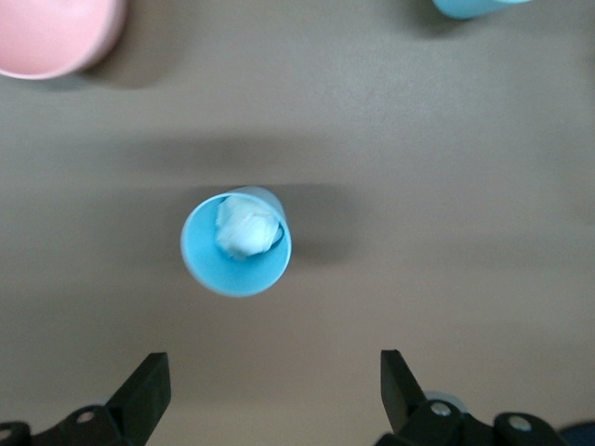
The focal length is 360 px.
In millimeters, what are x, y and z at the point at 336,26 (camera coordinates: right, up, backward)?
(28, 156, -281)

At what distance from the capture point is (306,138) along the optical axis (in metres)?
0.307

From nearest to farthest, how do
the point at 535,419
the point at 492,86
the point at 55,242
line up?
the point at 535,419 < the point at 492,86 < the point at 55,242

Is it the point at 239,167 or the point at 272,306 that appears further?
the point at 272,306

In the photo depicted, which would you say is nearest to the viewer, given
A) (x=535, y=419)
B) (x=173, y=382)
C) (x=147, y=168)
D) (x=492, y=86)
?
(x=535, y=419)

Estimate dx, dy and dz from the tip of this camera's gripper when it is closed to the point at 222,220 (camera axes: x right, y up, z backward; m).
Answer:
(-0.056, 0.063, -0.147)

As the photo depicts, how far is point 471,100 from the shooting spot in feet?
0.963

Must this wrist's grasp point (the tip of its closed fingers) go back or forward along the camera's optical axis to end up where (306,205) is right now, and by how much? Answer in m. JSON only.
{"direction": "forward", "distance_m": 0.160}

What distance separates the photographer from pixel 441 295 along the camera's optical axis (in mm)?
345

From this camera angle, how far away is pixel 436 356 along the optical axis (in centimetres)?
36.5

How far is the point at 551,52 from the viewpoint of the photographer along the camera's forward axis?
0.923 ft

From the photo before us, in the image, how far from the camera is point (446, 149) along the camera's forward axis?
12.02 inches

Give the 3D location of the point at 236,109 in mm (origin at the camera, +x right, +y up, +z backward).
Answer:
(-53, 97, -301)

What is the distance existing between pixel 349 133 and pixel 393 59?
6.7 cm

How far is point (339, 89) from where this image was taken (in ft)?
0.965

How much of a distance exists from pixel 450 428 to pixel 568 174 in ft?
0.996

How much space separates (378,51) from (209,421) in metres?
0.410

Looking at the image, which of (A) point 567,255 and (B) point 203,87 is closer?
(B) point 203,87

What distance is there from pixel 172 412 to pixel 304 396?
0.148 metres

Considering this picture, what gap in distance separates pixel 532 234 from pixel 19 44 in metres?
0.455

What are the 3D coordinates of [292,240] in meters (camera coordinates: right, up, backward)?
(-0.007, -0.015, -0.334)

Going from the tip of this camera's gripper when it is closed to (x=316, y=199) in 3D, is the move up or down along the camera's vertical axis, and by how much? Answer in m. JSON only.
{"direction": "up", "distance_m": 0.082}

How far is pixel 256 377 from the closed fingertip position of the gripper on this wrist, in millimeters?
242

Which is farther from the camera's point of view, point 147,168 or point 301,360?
point 301,360

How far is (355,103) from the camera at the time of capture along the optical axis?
297 millimetres

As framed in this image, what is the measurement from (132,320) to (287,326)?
158mm

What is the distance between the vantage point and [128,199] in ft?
1.071
